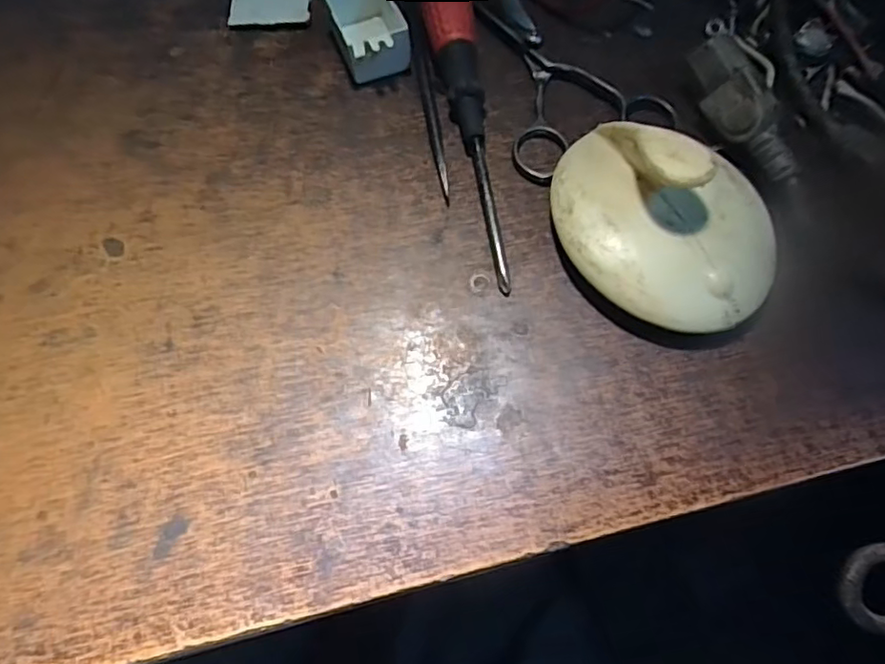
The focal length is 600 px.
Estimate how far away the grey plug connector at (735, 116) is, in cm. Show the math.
Opposite edges: (696, 47), (794, 178)
Real size: about 6.6 cm
Apparent size = sqrt((794 - 696)^2 + (178 - 47)^2) = 164 px
Depth = focal length * real size / apparent size = 600 * 6.6 / 164 = 24.1 cm
